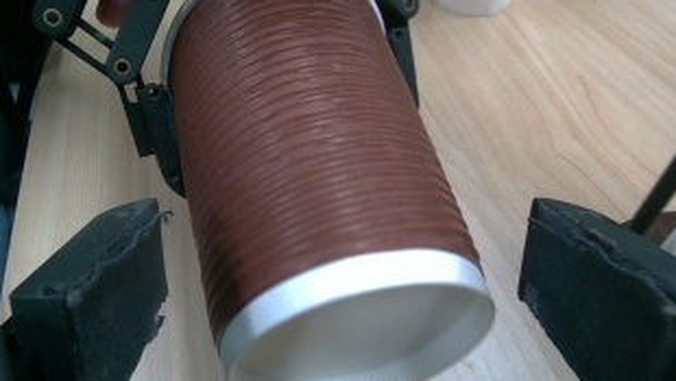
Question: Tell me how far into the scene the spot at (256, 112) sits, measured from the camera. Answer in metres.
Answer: 0.114

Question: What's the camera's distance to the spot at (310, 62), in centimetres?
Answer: 11.9

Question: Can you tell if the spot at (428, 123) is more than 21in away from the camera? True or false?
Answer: false

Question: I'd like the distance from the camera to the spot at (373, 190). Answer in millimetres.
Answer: 102

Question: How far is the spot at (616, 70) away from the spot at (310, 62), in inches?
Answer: 10.4

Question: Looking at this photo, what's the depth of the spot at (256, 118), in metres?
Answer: 0.113

